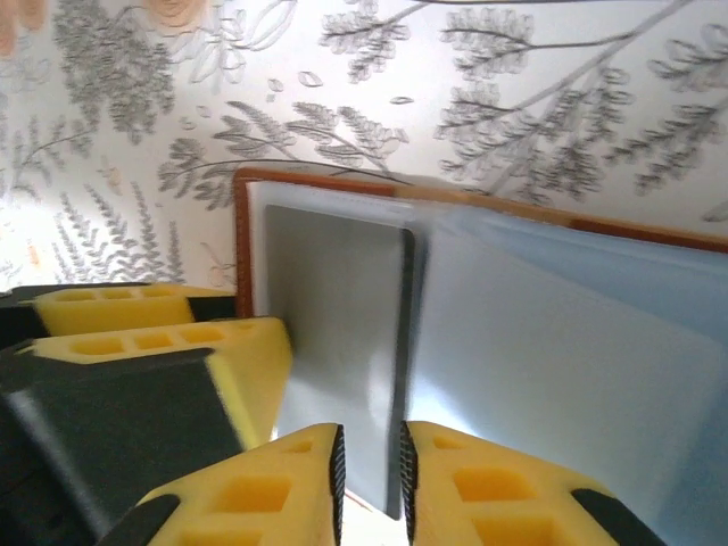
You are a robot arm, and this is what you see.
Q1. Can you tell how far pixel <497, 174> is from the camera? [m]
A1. Approx. 0.097 metres.

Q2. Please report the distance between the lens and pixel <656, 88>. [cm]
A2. Approx. 7.7 centimetres.

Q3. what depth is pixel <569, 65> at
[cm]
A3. Approx. 8.4 centimetres.

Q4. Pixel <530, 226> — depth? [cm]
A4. Approx. 9.3 centimetres.

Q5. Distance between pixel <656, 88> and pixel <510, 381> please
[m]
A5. Approx. 0.064 metres.

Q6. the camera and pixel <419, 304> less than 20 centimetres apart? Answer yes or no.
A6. Yes.

